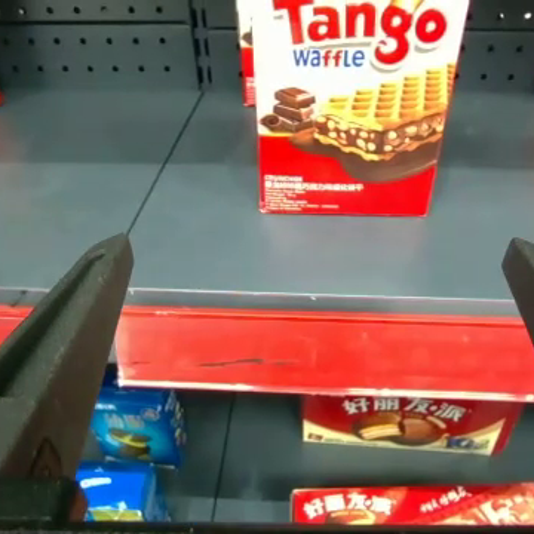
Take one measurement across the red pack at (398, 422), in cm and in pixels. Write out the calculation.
Actual span: about 26.4 cm
Edge pixels: (303, 417), (512, 429)
Span in pixels = sqrt((512 - 303)^2 + (429 - 417)^2) = 209 px
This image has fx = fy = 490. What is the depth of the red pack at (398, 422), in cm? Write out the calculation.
Distance = focal length * actual span / span in pixels = 490 * 26.4 / 209 = 61.9 cm
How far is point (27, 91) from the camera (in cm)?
45.2
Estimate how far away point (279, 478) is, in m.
0.629
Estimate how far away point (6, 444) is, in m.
0.066
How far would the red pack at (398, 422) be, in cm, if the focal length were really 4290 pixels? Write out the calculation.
Distance = focal length * actual span / span in pixels = 4290 * 26.4 / 209 = 541.9 cm
